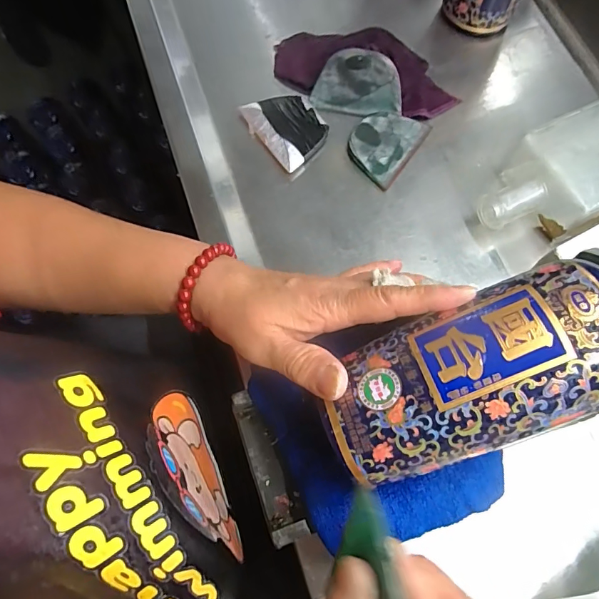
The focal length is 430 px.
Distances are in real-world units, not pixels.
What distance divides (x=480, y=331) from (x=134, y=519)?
0.191 metres

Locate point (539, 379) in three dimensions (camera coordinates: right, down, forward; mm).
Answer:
(114, 38, 191)

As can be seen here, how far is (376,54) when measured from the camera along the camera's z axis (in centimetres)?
42.2

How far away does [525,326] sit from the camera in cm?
19.8

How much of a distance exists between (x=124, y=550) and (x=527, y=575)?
27.3cm

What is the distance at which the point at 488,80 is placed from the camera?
1.502 feet

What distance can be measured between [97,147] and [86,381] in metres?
0.985

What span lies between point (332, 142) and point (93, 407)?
1.021 feet

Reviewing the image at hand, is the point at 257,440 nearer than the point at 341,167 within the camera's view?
Yes

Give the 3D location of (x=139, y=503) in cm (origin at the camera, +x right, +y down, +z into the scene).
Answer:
(-7.8, 10.2, 21.2)

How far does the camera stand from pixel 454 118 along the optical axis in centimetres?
43.6

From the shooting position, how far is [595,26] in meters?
0.446

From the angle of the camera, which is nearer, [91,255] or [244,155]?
[91,255]

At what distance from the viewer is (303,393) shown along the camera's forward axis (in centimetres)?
27.5

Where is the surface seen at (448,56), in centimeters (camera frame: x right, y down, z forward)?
(16.0, -25.3, 47.1)

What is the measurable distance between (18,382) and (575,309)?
260 millimetres

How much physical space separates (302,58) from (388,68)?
0.298 feet

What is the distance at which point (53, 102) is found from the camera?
3.483 feet

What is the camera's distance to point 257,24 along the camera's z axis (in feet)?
1.827

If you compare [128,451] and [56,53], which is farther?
[56,53]

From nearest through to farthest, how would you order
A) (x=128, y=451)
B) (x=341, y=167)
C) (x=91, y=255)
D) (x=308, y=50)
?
(x=128, y=451)
(x=91, y=255)
(x=341, y=167)
(x=308, y=50)

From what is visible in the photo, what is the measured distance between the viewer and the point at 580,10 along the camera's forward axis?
1.491 ft

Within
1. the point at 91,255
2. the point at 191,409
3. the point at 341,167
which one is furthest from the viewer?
the point at 341,167
